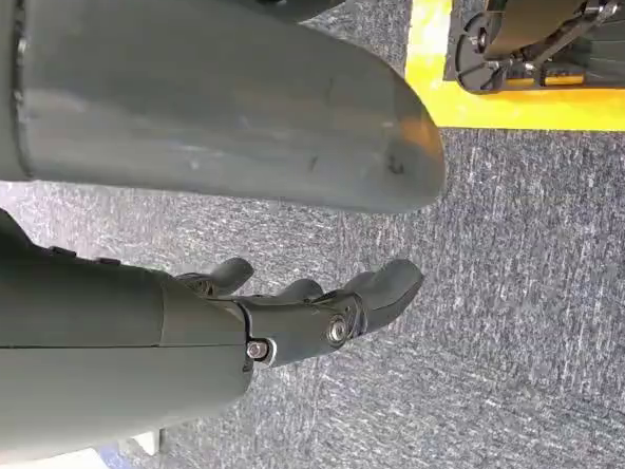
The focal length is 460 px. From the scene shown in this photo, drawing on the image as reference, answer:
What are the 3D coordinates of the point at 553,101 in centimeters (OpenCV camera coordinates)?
(26.2, -14.5, 50.5)

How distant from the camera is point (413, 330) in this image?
63.8cm

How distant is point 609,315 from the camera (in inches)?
19.14

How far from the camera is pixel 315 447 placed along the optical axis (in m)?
0.77

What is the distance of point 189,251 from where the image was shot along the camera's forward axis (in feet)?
3.16

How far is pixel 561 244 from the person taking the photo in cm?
51.0

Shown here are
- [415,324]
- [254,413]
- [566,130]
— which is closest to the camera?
[566,130]

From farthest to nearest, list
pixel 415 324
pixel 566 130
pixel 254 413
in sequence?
pixel 254 413
pixel 415 324
pixel 566 130

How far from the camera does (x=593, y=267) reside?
1.612 feet

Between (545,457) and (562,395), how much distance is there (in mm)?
82

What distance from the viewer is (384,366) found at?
0.67 meters

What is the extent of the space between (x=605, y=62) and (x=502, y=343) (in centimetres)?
32.4

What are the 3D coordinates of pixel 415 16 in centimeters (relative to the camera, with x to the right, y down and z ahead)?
(13.5, -28.7, 60.3)

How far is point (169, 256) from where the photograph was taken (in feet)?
3.32

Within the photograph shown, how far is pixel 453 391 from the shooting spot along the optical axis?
0.61 m

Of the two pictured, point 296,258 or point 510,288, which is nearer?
point 510,288

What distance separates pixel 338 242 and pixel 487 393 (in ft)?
0.96

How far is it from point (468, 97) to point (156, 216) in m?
0.73

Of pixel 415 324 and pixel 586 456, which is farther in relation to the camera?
pixel 415 324

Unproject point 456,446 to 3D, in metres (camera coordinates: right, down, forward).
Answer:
(0.190, 0.281, 0.610)

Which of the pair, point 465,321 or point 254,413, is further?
point 254,413

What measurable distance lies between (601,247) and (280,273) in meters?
0.48

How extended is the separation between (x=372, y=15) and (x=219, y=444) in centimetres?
84.9
